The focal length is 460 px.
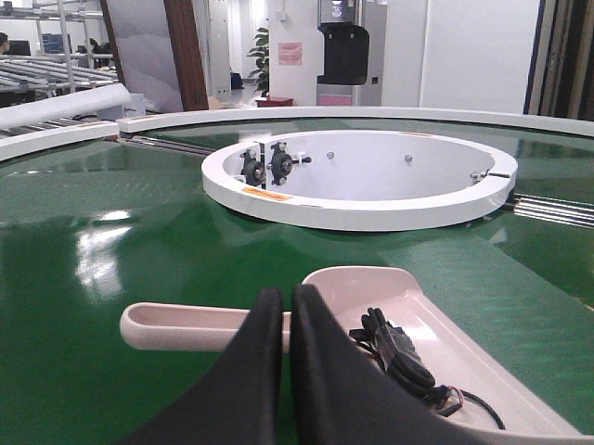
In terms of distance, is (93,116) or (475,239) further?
(93,116)

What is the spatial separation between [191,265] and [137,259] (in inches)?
2.81

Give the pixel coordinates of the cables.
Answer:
[399,350]

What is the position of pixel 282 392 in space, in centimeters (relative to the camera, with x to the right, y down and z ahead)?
(-0.1, 14.2, 34.3)

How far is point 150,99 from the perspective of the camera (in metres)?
2.133

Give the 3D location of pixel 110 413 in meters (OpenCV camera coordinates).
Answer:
(-0.123, 0.150, 0.328)

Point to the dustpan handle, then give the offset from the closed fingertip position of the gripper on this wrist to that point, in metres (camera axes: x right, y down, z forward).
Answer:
(187, 326), offset (-0.063, 0.051, 0.180)

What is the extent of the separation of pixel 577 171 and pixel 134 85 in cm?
185.9

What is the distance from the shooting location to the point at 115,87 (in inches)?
70.34

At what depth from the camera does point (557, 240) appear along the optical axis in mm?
614

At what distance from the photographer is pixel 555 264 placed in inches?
21.42

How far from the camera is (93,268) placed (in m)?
0.542

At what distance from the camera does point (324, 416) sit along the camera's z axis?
6.3 cm

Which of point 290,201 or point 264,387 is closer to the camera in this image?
point 264,387

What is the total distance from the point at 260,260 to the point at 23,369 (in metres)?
0.266

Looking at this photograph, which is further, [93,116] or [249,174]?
[93,116]

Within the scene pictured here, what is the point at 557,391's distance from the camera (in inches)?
13.59

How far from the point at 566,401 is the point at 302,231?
37.5cm

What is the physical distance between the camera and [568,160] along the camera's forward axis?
1.041 meters
